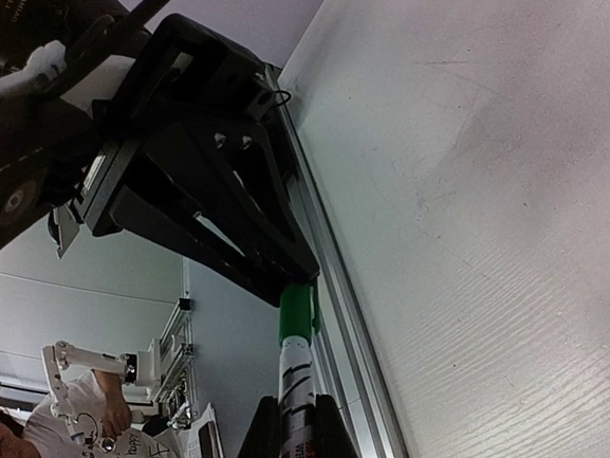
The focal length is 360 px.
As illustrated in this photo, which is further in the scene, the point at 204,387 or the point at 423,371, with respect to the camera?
the point at 204,387

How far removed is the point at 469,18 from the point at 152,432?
3.977 ft

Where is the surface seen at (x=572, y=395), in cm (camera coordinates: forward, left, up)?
(16.1, -16.0, -9.9)

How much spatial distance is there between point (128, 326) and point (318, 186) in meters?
1.83

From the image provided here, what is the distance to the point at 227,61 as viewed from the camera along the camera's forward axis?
5.16 inches

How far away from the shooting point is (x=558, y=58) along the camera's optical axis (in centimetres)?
19.9

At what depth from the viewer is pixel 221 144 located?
0.13 m

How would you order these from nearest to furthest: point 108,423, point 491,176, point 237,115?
point 237,115 < point 491,176 < point 108,423

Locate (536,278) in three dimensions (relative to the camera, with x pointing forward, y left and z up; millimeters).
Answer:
(201, -149, -32)

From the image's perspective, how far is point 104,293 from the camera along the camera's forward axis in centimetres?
160.4

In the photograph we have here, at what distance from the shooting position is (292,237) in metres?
0.14

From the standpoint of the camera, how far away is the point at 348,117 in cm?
42.3

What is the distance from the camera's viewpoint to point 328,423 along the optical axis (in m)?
0.08

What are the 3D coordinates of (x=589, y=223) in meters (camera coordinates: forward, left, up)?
(0.175, -0.173, 0.003)

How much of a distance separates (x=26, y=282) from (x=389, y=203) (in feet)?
6.00

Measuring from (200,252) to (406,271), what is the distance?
213 mm

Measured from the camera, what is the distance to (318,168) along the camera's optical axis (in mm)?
460

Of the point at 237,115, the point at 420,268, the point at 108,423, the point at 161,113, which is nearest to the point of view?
the point at 161,113

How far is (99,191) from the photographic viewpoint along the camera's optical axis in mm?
130

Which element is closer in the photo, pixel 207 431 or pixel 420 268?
pixel 420 268

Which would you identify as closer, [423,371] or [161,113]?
[161,113]

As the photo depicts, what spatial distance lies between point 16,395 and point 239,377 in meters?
3.54

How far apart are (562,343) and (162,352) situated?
1012 mm
